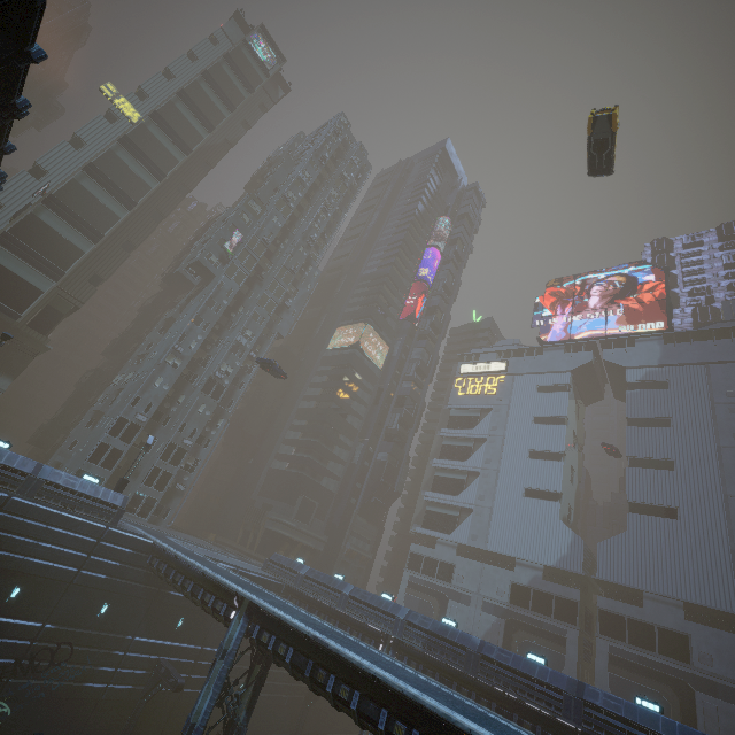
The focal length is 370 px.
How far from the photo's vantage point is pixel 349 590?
33.1 meters

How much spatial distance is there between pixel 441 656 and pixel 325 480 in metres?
38.3

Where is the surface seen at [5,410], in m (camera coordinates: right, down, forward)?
(-67.23, 7.99, 68.19)

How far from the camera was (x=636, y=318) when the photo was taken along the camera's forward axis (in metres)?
59.7

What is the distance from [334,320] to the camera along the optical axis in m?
79.5

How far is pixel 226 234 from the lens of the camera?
5175 cm

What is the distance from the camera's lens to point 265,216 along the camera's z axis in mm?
55219

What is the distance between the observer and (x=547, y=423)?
192 feet

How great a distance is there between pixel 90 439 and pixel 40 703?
22968 millimetres

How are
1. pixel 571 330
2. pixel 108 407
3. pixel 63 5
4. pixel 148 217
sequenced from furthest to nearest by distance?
pixel 63 5
pixel 571 330
pixel 148 217
pixel 108 407

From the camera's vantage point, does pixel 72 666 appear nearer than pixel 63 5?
Yes

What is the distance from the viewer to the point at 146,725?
27.1 m

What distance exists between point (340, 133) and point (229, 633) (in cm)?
7722

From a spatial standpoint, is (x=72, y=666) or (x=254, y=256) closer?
(x=72, y=666)

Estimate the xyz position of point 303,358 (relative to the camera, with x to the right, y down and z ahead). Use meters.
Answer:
(-12.74, -1.72, 73.44)

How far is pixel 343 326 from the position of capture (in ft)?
255

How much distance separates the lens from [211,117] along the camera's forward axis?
52.8 metres

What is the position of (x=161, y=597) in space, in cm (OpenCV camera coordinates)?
(-1583, 1768, 2822)

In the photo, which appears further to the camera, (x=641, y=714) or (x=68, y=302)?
(x=68, y=302)

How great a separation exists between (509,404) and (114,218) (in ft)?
206

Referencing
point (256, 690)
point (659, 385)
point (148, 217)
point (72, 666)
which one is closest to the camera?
point (256, 690)

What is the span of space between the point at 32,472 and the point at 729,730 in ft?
197

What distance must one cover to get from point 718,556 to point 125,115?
281 feet
